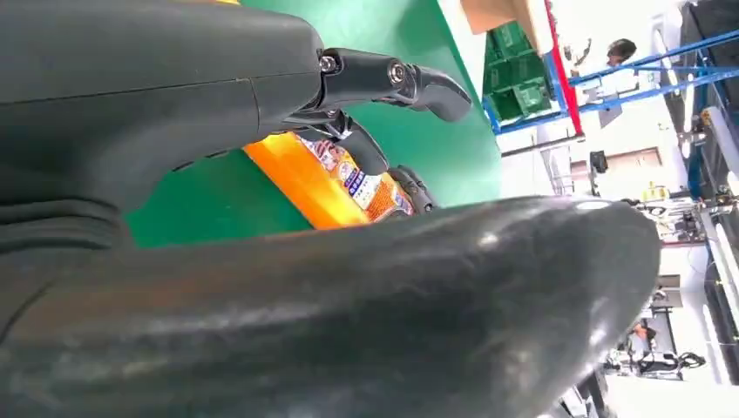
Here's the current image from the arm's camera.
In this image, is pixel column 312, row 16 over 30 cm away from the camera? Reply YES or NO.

YES.

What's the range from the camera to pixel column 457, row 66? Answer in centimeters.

That's 83.0 cm.

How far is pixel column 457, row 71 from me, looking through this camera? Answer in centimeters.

Looks like 82.8 cm.

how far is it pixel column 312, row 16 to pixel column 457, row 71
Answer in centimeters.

Estimated: 47.1 cm.

